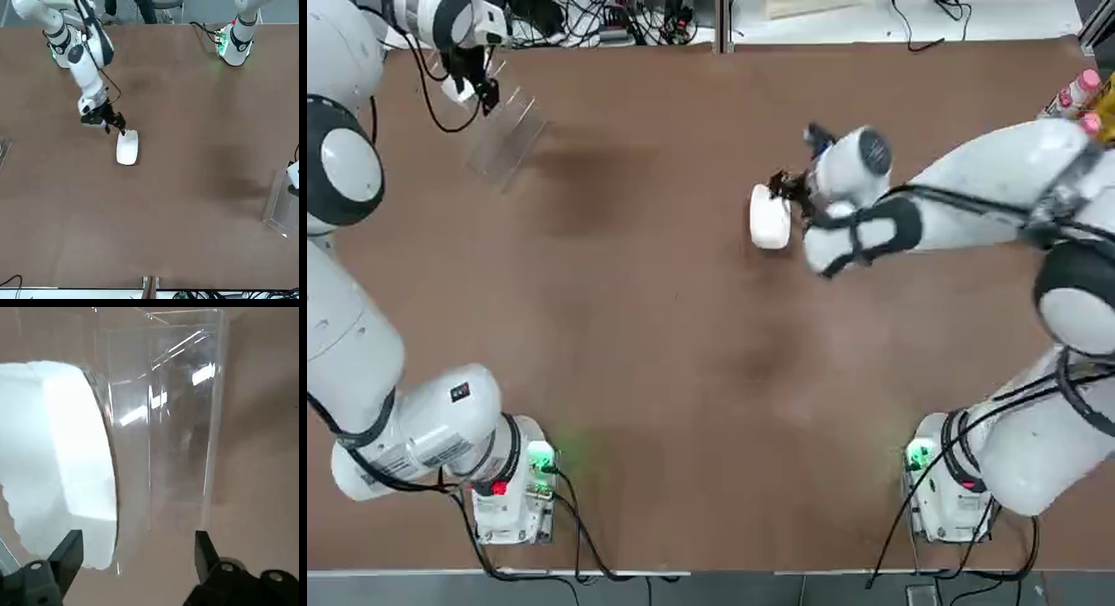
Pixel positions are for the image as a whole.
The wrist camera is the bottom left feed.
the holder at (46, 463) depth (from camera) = 9.1 inches.
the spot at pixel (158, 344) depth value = 11.1 inches.
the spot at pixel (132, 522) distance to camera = 15.8 inches.
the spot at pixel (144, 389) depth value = 12.1 inches.
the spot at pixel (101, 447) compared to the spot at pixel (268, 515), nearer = The spot at pixel (101, 447).
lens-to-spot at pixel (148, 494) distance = 14.5 inches.
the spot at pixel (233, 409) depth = 11.3 inches.
